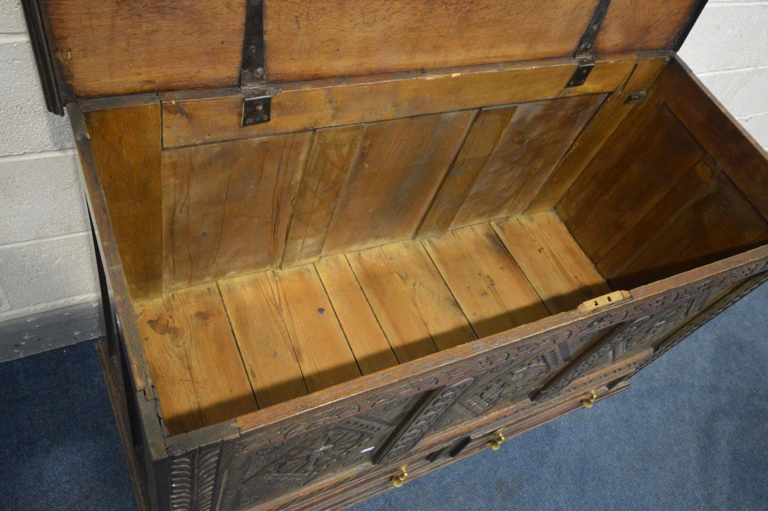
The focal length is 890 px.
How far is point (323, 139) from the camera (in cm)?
171.1
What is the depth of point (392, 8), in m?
1.557
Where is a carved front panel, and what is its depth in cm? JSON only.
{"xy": [307, 455], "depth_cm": 153.8}
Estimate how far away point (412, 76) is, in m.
1.682
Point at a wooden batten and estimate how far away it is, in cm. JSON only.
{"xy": [379, 99], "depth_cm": 168.5}
